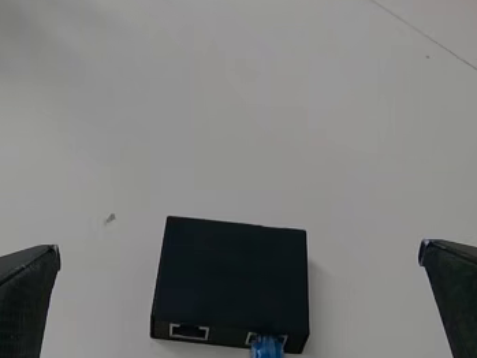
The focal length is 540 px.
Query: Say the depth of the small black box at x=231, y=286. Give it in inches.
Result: 7.5 inches
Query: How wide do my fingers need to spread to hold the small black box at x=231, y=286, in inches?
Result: 2.1 inches
